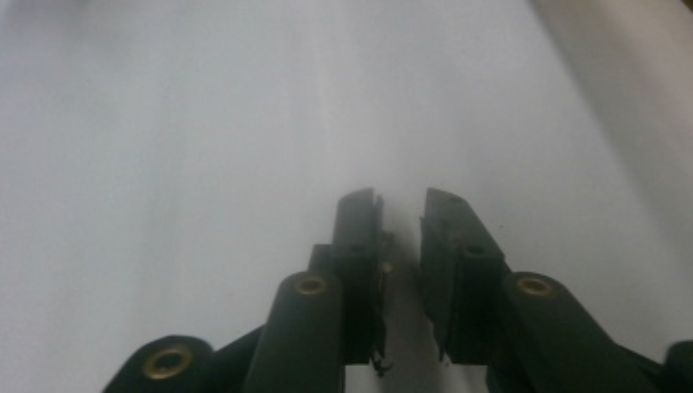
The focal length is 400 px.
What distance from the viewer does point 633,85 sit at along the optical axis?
0.134m

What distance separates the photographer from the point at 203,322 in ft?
0.359

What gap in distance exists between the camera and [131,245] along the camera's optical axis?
12.4 centimetres

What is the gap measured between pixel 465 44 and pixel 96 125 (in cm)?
14.2

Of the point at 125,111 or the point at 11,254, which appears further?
the point at 125,111

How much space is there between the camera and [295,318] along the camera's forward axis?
6.3 centimetres

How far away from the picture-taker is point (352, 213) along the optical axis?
0.298ft

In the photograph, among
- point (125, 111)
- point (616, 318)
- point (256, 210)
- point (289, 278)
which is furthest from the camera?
point (125, 111)

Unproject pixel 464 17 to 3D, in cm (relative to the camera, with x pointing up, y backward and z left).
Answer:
(7.2, -16.1, -4.8)

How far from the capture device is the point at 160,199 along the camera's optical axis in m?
0.132

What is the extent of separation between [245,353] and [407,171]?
0.079 m

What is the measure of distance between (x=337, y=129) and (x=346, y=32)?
50mm

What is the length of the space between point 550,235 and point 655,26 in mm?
102

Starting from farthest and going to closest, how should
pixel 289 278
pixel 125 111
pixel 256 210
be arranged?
pixel 125 111 → pixel 256 210 → pixel 289 278

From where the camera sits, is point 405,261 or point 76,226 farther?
point 76,226

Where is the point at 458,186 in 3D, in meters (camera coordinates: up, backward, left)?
(0.003, -0.122, -0.035)

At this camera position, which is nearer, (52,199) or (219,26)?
(52,199)

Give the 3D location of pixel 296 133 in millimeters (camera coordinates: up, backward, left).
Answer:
(22, -139, 17)

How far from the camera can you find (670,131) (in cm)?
12.4

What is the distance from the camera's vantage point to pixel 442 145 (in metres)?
0.130

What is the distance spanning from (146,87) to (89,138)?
0.029m

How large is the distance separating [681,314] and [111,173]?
17.4 centimetres

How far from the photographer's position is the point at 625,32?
14.7 cm
